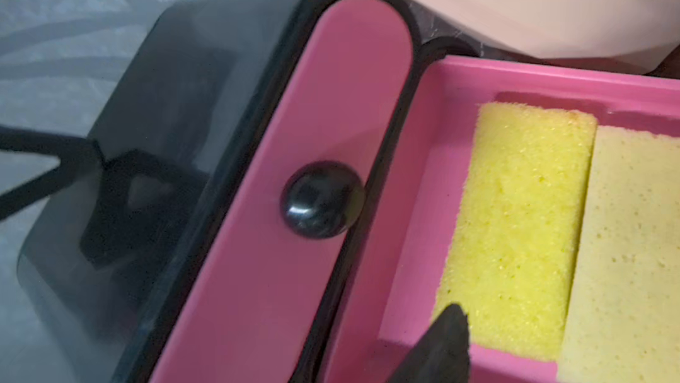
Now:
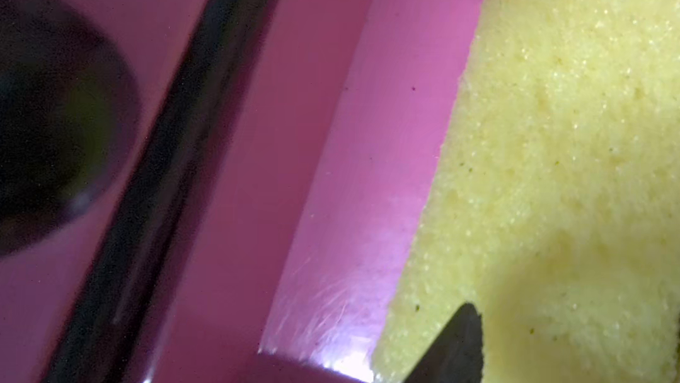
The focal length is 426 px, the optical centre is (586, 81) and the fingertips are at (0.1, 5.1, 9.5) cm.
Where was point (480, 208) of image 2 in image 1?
[474, 241]
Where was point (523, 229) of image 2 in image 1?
[493, 249]
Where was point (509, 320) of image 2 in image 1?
[488, 292]
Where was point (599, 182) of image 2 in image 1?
[525, 221]
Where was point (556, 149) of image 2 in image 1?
[506, 209]
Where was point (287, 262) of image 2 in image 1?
[390, 292]
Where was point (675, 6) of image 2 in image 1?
[553, 137]
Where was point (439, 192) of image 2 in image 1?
[457, 235]
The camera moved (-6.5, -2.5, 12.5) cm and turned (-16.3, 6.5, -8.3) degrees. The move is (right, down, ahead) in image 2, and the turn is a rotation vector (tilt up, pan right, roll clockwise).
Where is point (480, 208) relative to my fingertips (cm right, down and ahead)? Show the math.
In image 1: (474, 241)
Lens distortion: small, but non-square pixels can throw off triangulation
Estimated depth ≈ 10.0 cm
Right of the camera ≈ -2.5 cm
Down from the camera ≈ 2.8 cm
Offset = (right, down, depth) - fingertips = (-2.5, 2.8, 10.0) - (0.1, 5.1, 9.5) = (-2.6, -2.3, 0.5) cm
Between the fingers? no
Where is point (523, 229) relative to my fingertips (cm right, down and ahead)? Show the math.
In image 1: (493, 249)
Lens distortion: small, but non-square pixels can throw off triangulation
Estimated depth ≈ 9.9 cm
Right of the camera ≈ -1.5 cm
Down from the camera ≈ 3.2 cm
Offset = (right, down, depth) - fingertips = (-1.5, 3.2, 9.9) - (0.1, 5.1, 9.5) = (-1.6, -1.9, 0.4) cm
Between the fingers? maybe
